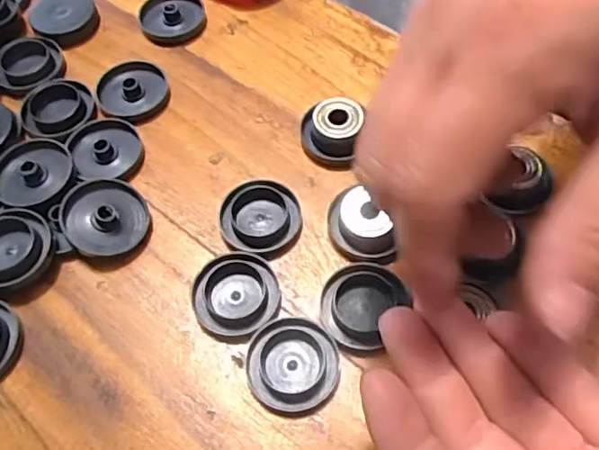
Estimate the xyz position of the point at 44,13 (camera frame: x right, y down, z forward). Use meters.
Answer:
(-0.128, -0.106, 0.288)

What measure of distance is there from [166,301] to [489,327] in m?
0.118

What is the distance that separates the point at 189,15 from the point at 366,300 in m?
0.177

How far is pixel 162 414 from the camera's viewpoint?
0.656ft

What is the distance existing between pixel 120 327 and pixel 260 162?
90mm

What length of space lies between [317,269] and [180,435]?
7.8 centimetres

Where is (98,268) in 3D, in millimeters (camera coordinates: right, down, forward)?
(-80, 17, 228)

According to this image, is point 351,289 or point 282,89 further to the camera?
point 282,89

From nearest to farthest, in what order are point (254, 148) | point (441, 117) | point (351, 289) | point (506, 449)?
point (441, 117) → point (506, 449) → point (351, 289) → point (254, 148)

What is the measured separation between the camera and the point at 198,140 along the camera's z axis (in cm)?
25.9

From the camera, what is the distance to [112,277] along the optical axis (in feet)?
0.742

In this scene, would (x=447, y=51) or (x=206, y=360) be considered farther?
(x=206, y=360)

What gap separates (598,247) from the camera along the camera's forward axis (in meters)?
0.128

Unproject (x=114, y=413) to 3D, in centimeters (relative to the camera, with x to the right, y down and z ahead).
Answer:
(-6.5, 6.6, 20.1)

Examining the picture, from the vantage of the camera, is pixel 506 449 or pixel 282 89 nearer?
pixel 506 449

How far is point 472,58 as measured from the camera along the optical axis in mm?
119

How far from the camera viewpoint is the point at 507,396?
0.546ft

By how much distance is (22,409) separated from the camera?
0.666 feet

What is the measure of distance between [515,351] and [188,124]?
0.555 ft

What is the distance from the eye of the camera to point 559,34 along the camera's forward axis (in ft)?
0.365

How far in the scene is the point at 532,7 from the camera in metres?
0.113

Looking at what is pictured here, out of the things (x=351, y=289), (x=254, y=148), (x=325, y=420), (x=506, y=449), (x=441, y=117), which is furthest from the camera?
(x=254, y=148)

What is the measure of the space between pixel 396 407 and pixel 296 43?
193mm
